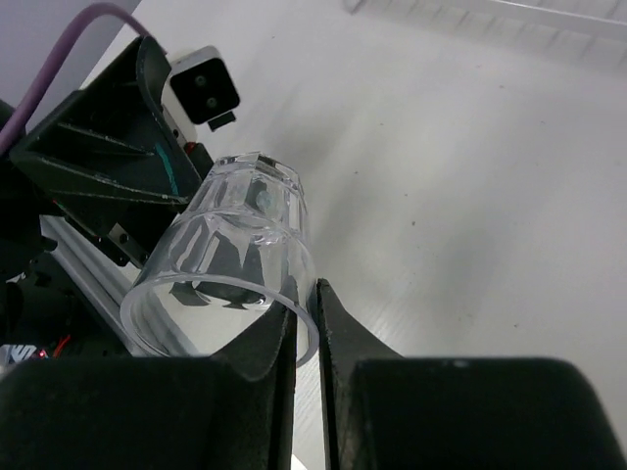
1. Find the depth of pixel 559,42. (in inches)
Approximately 12.2 in.
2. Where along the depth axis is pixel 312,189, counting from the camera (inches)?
It's 14.2 in away.
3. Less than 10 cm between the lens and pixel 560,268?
no
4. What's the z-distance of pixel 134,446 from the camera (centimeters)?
Pixel 134,446 sits about 3.0 cm away.
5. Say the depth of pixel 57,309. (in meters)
Roughly 0.404 m from the viewpoint.
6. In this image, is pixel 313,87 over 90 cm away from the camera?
no
